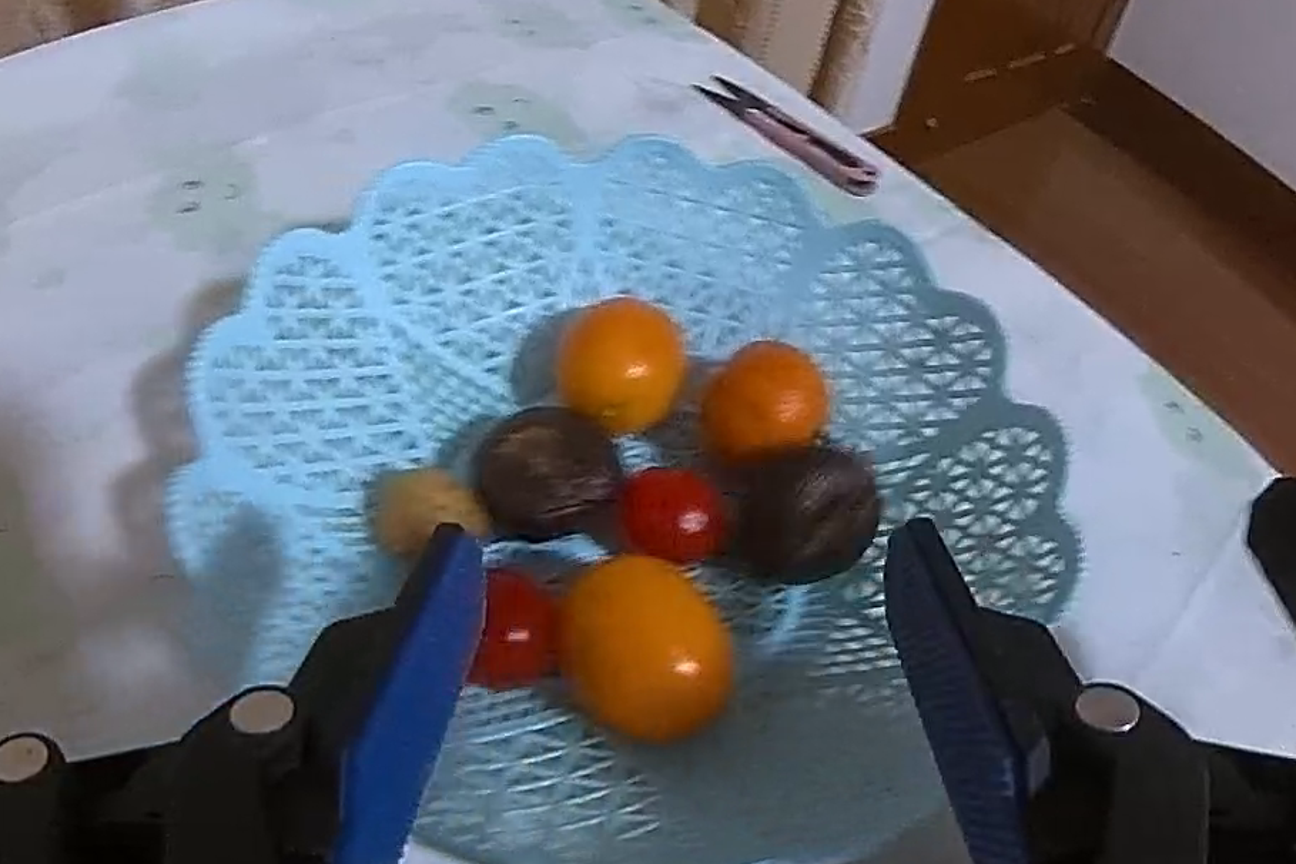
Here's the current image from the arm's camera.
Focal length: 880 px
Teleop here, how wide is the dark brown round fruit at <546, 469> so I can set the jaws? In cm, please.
4cm or so.
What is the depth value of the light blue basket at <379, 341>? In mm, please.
The depth is 236mm.
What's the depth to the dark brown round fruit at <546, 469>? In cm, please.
It's about 21cm away.
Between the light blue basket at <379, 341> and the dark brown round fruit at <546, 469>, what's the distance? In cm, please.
Best guess: 6cm.
